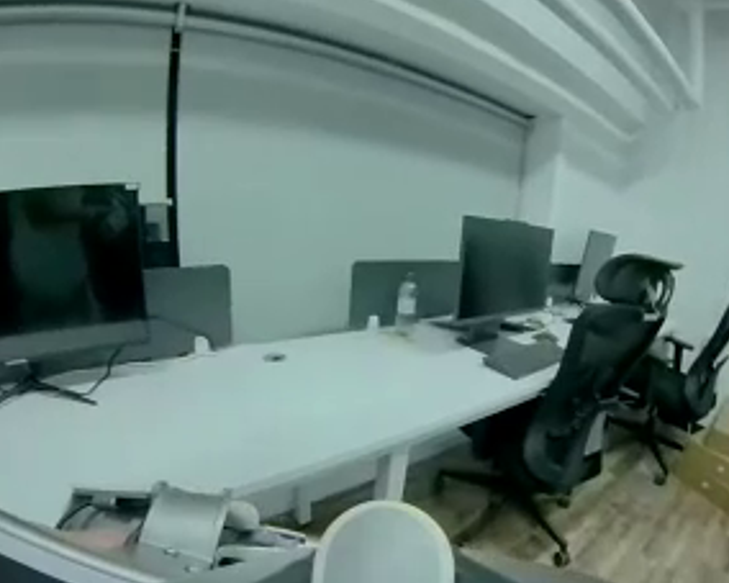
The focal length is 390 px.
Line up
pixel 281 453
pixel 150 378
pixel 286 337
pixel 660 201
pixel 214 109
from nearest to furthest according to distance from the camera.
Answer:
pixel 281 453
pixel 150 378
pixel 214 109
pixel 286 337
pixel 660 201

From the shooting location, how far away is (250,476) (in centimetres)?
58.7

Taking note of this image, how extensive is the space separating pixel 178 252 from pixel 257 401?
65.5 centimetres

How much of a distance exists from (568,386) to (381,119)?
1.22 m

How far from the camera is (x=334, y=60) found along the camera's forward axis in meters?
1.38

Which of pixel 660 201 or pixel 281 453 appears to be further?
pixel 660 201

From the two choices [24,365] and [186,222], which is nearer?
[24,365]

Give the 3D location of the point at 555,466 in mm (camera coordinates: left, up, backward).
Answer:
(-634, -563, -1107)

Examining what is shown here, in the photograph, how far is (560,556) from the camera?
1153 millimetres

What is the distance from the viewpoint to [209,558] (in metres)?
0.12

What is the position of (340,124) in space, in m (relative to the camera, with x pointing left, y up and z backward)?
(0.095, 0.634, -1.453)

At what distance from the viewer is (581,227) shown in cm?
219.5

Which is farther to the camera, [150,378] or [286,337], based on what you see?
[286,337]

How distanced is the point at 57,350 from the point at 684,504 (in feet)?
8.52

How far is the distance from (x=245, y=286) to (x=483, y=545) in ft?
4.42

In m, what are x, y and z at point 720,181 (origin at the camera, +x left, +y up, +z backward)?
(-2.197, 0.788, -1.907)

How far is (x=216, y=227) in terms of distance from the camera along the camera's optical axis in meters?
1.28

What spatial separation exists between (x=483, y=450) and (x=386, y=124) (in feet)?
4.35

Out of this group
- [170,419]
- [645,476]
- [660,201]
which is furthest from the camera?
[660,201]

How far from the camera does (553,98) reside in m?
1.82

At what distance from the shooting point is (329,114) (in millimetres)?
1421

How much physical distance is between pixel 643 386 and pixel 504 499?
43.75 inches

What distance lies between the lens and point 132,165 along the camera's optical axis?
110.0 cm
